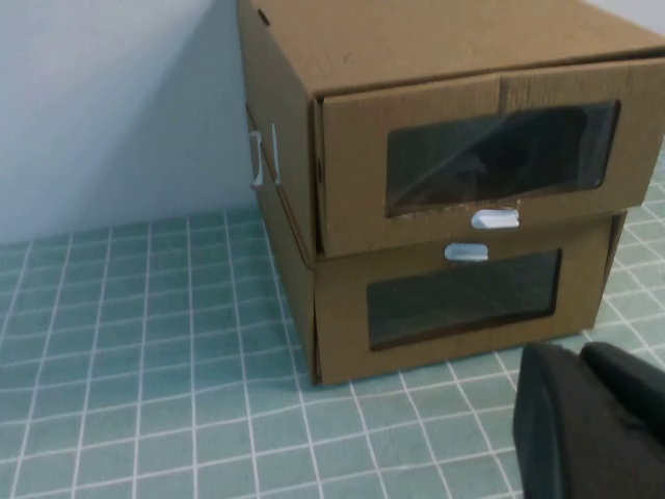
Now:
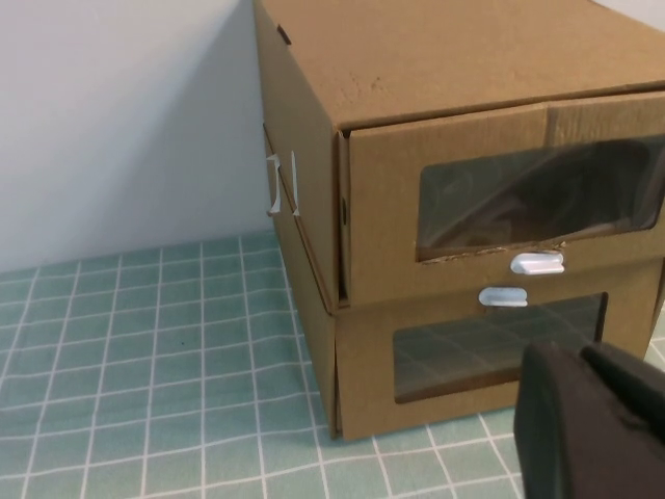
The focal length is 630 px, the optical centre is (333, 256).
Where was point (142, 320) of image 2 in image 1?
[133, 286]
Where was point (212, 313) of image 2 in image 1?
[199, 279]
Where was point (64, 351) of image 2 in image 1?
[60, 314]
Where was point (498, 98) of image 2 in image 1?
[456, 68]
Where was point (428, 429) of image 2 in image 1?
[400, 375]
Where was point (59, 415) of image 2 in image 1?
[58, 370]
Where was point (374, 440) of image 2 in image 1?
[351, 385]
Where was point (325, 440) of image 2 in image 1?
[306, 385]
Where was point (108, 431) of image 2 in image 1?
[103, 383]
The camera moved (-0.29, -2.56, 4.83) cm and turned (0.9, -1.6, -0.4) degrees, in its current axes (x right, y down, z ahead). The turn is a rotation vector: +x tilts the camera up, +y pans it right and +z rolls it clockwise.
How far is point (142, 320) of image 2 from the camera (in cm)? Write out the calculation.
In image 1: (133, 286)
Lens distortion: small
Corrected for the turn = (133, 286) rotated by (-0.9, 1.6, 0.4) degrees = (152, 294)
Parallax in y = 294 - 320 = -26 px
Pixels from centre = 294 - 256 = 38 px
Depth = (focal length * move down - pixels from centre * move ahead) / parallax = (630 * (-2.56) - 38 * 4.83) / (-26) = (-1612.8 - 183.54) / (-26) = -1796.34 / (-26) = 69.1 cm
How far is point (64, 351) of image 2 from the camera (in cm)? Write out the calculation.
In image 1: (60, 314)
Lens distortion: small
Corrected for the turn = (60, 314) rotated by (-0.9, 1.6, 0.4) degrees = (80, 321)
Parallax in y = 321 - 351 = -30 px
Pixels from centre = 321 - 256 = 65 px
Depth = (focal length * move down - pixels from centre * move ahead) / parallax = (630 * (-2.56) - 65 * 4.83) / (-30) = (-1612.8 - 313.95) / (-30) = -1926.75 / (-30) = 64.2 cm
